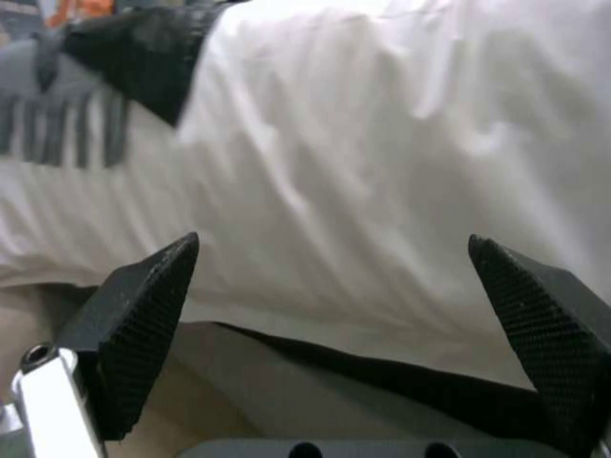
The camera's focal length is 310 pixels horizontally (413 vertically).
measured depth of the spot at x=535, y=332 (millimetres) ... 91
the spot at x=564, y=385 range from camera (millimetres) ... 82
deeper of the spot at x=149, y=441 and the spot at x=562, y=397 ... spot at x=149, y=441
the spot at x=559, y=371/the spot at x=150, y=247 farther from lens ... spot at x=150, y=247
